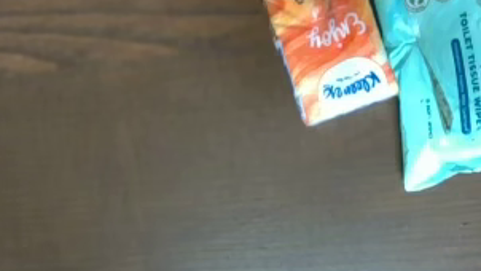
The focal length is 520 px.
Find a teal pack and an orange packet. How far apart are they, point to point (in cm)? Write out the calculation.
Teal pack: pixel (473, 118), depth ~ 25.8 cm
Orange packet: pixel (328, 39), depth ~ 27.1 cm
Difference in the image plane ~ 8.3 cm
Depth difference = 27.1 - 25.8 = 1.3 cm
Straight-line distance = sqrt(difference in the image plane**2 + depth difference**2) = sqrt(8.3**2 + 1.3**2) = 8.4 cm
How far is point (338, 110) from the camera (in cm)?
27.4
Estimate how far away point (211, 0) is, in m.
0.31
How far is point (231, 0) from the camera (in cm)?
30.5
